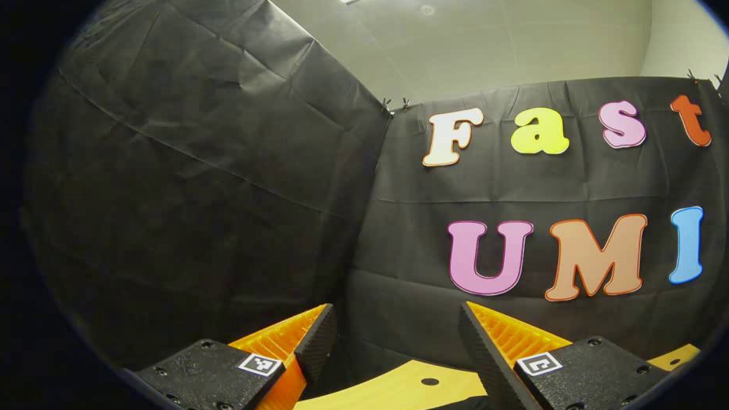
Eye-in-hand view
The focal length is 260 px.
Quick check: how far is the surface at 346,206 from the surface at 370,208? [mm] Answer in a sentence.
The actual distance between the surface at 346,206 and the surface at 370,208 is close to 169 mm.
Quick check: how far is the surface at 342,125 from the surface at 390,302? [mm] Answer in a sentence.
The actual distance between the surface at 342,125 and the surface at 390,302 is close to 846 mm.
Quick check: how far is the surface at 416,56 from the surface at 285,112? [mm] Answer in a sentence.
The actual distance between the surface at 416,56 and the surface at 285,112 is close to 1528 mm.
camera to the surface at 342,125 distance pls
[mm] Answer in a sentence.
The estimated depth of the surface at 342,125 from the camera is 991 mm.
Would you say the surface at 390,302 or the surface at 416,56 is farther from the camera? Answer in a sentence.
Between the surface at 390,302 and the surface at 416,56, the more distant from the lens is the surface at 416,56.
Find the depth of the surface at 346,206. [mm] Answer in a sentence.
Along the camera's viewing axis, the surface at 346,206 is 1031 mm out.
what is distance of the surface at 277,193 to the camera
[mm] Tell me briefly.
The depth of the surface at 277,193 is 755 mm.
